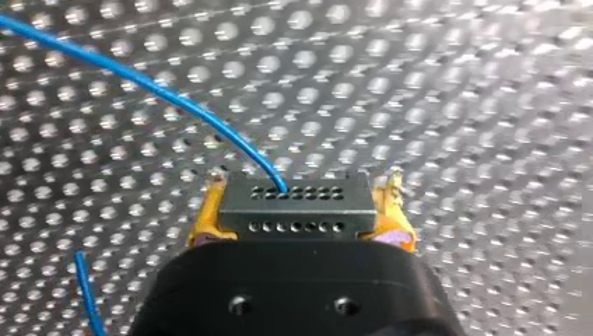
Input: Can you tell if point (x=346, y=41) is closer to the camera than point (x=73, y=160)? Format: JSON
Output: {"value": true}
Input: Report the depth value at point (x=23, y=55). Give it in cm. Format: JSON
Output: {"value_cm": 24.1}
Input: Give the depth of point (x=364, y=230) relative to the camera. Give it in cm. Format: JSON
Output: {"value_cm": 11.5}
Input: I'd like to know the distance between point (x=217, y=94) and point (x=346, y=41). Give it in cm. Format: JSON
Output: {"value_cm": 7.9}
